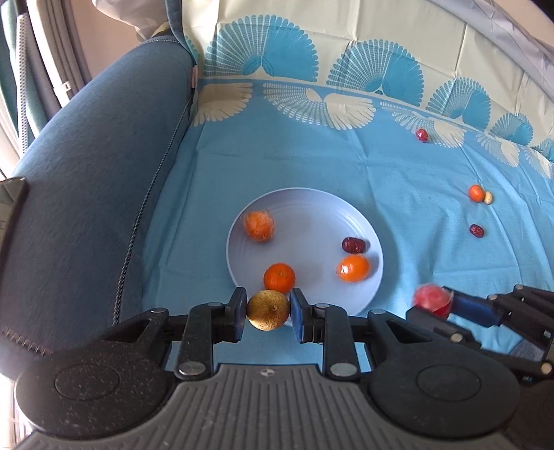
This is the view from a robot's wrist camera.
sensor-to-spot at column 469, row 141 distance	527 millimeters
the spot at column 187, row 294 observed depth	285 millimeters
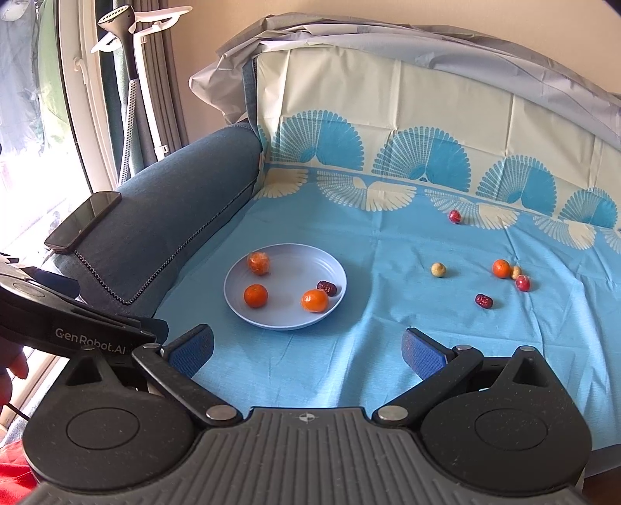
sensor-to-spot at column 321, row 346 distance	394 millimeters
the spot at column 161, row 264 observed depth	469 millimeters
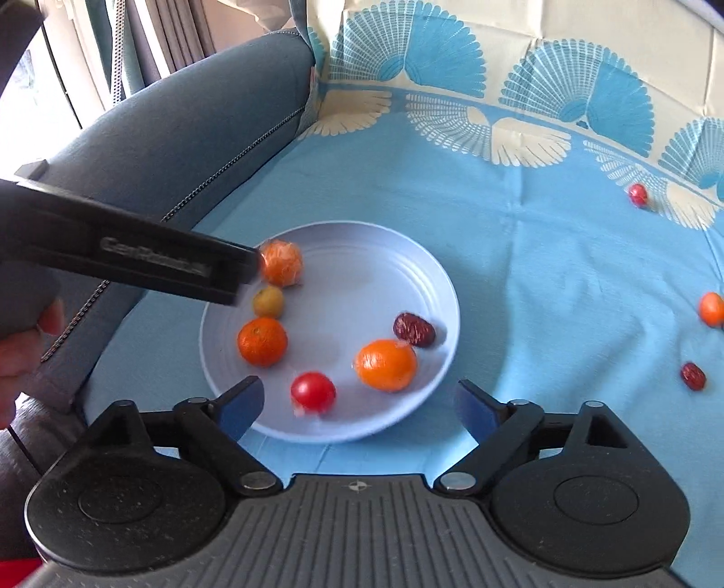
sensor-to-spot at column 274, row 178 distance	396 millimeters
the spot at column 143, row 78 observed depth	593 millimeters
